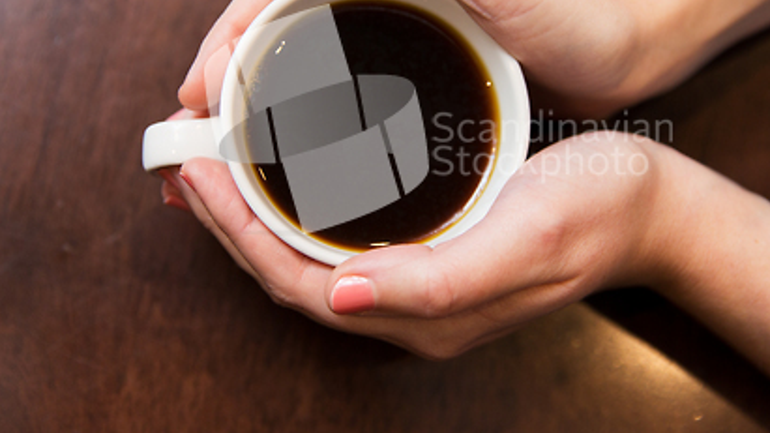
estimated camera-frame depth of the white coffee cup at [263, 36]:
26 centimetres
